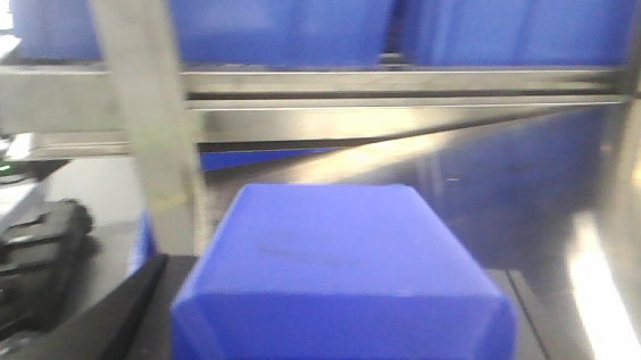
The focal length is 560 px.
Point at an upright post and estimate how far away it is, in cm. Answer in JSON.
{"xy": [144, 105], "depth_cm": 56.0}
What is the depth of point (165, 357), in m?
0.08
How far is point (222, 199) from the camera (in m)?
0.56
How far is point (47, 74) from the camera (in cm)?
57.4
